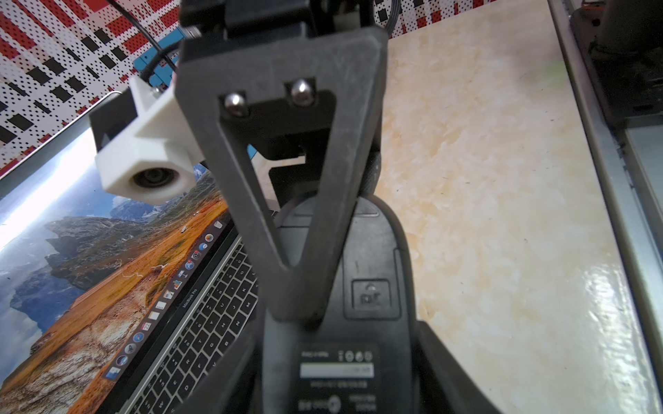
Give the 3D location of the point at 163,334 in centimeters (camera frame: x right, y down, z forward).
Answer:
(-19.9, 14.2, 27.0)

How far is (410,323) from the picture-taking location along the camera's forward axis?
0.080m

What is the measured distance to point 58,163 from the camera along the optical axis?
239mm

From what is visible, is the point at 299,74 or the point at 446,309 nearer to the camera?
the point at 299,74

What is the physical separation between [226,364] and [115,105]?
11.9 centimetres

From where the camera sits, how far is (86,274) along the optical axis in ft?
0.789

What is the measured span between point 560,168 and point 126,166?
29.5 cm

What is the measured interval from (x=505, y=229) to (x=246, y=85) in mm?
210

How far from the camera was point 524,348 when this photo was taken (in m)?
0.145

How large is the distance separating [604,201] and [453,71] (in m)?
0.246

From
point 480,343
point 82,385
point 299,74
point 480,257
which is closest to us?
point 299,74

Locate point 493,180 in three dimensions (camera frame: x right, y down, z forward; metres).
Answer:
(0.148, -0.020, 0.217)

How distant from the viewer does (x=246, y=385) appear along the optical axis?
0.074 metres

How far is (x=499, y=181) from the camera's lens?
213 mm

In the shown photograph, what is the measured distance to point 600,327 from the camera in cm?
13.6

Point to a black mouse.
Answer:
(373,251)

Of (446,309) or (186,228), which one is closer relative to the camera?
(446,309)

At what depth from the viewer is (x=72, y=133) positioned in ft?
0.808
